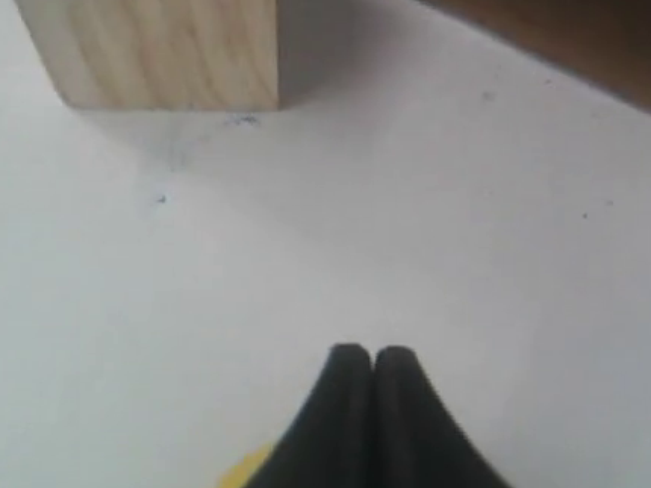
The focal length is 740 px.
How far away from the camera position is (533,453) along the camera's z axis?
0.177 m

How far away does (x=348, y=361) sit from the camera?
11.5 centimetres

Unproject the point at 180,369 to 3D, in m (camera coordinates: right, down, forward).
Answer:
(-0.035, 0.030, 0.185)

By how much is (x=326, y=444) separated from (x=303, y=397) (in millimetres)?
93

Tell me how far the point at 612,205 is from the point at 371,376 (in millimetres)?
130

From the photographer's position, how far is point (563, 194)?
0.693 feet

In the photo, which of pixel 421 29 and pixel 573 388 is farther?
pixel 421 29

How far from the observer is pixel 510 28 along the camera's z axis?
0.235m

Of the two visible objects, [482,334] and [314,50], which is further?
[314,50]

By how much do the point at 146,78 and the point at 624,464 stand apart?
6.27 inches

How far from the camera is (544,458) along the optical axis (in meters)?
0.177

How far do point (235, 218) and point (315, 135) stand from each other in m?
0.036

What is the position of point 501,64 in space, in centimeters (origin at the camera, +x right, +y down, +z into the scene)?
(5.6, -5.7, 23.3)

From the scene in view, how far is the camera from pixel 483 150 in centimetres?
21.7

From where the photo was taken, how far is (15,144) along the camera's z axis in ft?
0.698

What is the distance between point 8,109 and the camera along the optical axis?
218mm

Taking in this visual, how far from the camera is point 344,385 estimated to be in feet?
0.346

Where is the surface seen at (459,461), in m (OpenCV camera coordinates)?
(0.015, 0.025, 0.085)

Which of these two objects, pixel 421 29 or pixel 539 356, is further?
pixel 421 29

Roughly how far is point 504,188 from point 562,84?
46mm

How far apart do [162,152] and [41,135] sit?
0.034m
